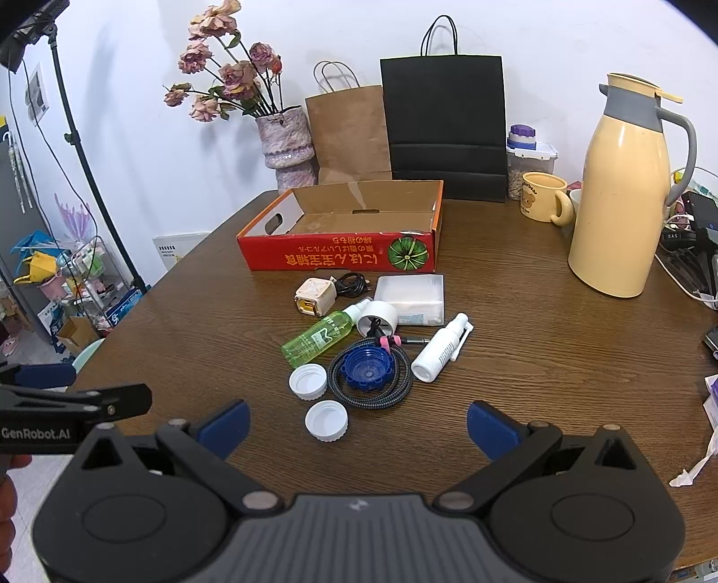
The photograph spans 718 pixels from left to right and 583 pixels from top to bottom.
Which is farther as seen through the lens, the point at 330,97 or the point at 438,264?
the point at 330,97

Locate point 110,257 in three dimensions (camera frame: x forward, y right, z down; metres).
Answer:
(1.536, -1.482, -0.392)

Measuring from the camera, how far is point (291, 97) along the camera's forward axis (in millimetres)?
731

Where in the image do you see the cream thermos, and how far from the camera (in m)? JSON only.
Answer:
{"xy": [622, 197], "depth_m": 0.302}

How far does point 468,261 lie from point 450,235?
8.9 cm

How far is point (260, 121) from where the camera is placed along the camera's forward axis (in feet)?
2.251

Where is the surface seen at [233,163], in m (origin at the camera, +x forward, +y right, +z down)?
(0.935, -0.413, -0.518)

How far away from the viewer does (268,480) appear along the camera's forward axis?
0.936 feet

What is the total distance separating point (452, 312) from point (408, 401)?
14.4 cm

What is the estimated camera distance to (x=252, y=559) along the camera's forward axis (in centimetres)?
3.9

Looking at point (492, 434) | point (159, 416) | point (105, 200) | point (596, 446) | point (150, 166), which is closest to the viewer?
point (596, 446)

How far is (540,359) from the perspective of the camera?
1.106 feet

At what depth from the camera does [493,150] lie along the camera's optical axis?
1.901ft

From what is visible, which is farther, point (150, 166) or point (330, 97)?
point (150, 166)

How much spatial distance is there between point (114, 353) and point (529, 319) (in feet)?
2.152

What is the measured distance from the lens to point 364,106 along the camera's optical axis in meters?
0.656

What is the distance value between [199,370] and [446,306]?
1.120 ft

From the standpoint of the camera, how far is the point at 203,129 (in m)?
0.869

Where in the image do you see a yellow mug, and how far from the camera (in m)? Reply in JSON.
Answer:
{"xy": [541, 197], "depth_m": 0.536}
